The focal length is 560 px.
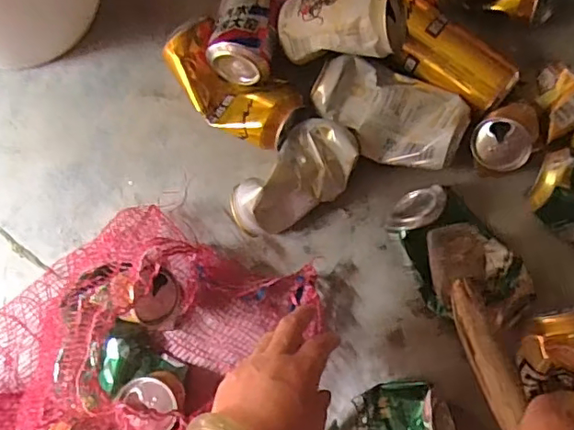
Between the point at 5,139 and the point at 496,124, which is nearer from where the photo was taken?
the point at 496,124

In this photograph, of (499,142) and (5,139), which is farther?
(5,139)

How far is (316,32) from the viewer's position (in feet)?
1.77

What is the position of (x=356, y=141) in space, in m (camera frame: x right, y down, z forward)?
(0.070, -0.074, 0.562)

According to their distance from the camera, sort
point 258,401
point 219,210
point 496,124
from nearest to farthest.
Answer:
point 258,401, point 496,124, point 219,210

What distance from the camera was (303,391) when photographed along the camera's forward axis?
1.240ft

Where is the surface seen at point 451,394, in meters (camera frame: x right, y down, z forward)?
(0.159, 0.174, 0.540)

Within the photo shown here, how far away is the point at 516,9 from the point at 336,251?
0.33 meters

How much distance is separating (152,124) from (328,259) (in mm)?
247

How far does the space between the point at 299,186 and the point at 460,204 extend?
0.17 m

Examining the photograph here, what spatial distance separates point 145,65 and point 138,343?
31.3 cm

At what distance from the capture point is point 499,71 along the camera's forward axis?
1.836 ft

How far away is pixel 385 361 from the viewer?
1.787 feet

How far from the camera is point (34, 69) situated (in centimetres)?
64.0

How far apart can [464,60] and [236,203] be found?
10.56 inches

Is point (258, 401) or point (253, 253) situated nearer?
point (258, 401)

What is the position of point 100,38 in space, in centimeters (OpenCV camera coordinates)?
(-21.9, -20.8, 65.6)

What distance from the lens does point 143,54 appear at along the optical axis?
64.6cm

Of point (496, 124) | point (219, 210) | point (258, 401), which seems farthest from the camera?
point (219, 210)

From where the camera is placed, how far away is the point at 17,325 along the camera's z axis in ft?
1.77

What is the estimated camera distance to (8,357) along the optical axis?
526 millimetres

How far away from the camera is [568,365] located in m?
0.50

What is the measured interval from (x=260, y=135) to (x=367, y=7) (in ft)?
0.51
